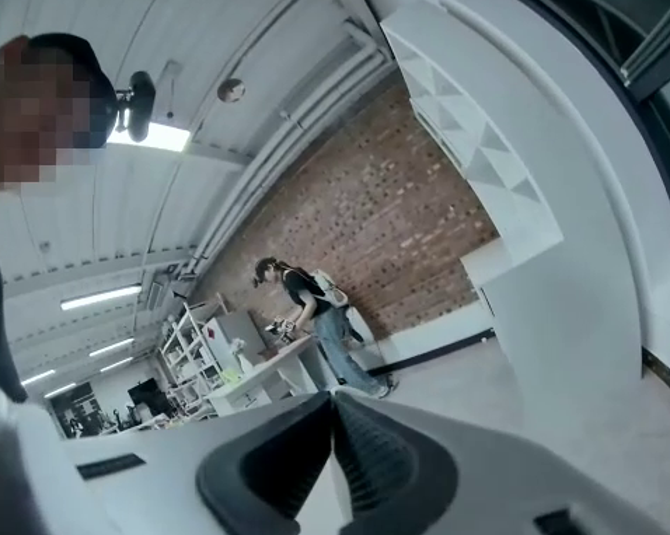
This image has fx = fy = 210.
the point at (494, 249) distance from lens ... 108.0 cm
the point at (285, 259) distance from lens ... 253.6 cm
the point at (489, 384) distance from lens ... 104.6 cm
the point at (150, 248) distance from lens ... 252.9 cm
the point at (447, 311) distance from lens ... 174.1 cm
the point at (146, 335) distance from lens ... 388.6 cm
